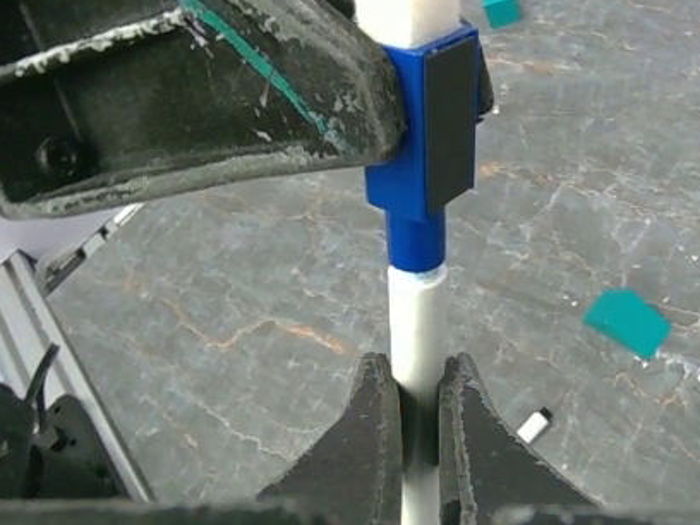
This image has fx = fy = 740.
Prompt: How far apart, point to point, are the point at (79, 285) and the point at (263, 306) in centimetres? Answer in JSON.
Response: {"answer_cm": 21.1}

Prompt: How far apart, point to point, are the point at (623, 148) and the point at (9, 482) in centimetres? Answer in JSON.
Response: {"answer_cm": 44.0}

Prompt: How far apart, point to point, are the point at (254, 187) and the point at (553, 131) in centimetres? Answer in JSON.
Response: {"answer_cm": 26.0}

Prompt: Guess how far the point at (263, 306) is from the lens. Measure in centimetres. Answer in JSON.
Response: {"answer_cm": 57.5}

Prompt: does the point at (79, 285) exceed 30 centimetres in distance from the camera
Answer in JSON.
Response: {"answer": true}

